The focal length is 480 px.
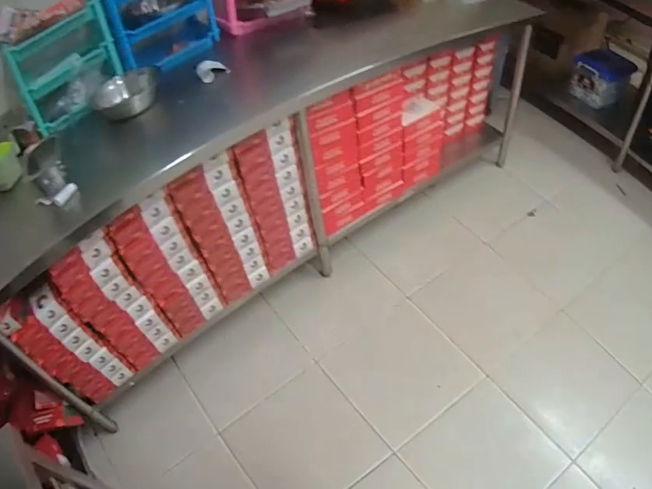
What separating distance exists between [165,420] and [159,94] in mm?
998

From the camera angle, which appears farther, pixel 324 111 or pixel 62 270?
pixel 324 111

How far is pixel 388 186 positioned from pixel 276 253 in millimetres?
459

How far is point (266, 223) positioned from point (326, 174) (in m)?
0.241

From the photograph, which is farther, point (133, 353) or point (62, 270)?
point (133, 353)

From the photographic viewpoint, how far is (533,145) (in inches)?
84.19

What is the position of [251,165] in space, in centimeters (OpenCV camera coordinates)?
(-20.1, -21.4, 126.6)

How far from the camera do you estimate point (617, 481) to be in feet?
3.835

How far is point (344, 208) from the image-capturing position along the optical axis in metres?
1.614

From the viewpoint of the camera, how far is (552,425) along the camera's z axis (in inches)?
51.72

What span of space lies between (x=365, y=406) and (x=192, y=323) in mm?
604

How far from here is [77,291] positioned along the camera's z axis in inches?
43.24

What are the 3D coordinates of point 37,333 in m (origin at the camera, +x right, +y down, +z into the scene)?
(-0.763, 0.189, 1.078)

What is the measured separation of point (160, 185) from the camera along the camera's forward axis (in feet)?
3.636

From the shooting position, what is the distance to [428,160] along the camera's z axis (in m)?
1.737

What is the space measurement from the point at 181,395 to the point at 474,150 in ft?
4.965

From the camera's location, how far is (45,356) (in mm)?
1113

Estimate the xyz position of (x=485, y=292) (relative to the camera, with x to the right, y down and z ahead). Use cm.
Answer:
(56.5, 16.4, 164.1)

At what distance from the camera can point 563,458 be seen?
4.093 ft

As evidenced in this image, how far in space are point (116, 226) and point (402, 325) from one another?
97.7 cm
